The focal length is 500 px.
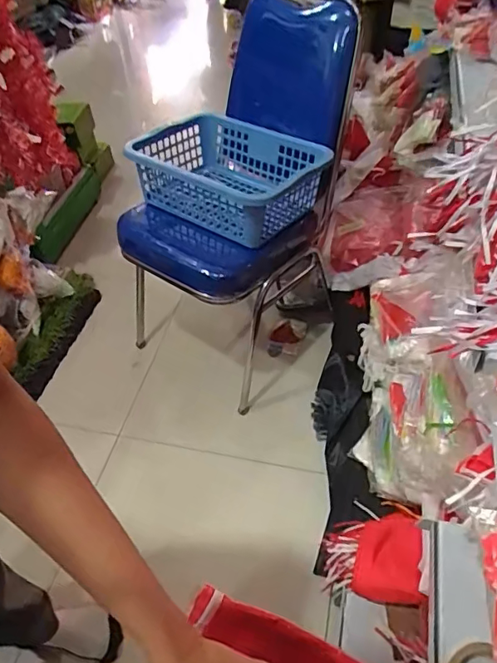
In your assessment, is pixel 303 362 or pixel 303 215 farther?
pixel 303 362

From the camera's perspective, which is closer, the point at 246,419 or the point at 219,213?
the point at 219,213

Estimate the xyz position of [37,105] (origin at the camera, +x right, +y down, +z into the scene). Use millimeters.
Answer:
(-564, -604, 1351)

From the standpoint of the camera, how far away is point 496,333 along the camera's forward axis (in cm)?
45.2

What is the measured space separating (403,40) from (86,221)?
51.31 inches

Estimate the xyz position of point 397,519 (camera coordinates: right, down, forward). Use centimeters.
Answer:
(29.2, 36.8, 98.8)

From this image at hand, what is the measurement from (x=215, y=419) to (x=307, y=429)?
9.77 inches

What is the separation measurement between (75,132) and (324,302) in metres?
1.175

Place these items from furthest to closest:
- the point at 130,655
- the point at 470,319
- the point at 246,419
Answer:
1. the point at 246,419
2. the point at 130,655
3. the point at 470,319

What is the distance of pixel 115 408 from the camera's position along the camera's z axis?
1421 mm

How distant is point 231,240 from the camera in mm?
1138

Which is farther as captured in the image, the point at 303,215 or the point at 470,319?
the point at 303,215

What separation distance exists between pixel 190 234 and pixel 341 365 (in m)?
0.481

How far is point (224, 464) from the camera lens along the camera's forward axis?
129.4cm

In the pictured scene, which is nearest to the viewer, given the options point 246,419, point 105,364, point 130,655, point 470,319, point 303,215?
point 470,319

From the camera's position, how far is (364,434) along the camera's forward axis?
1099 millimetres

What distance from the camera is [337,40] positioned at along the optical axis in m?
1.219

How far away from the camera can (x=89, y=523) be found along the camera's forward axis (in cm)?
35.7

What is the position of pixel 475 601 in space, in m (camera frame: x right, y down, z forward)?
(0.277, 0.329, 0.616)

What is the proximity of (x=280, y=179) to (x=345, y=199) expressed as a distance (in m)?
0.350

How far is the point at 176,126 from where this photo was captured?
1.267 metres

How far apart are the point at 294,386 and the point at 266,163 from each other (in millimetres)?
592

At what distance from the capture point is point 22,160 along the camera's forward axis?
51.98 inches
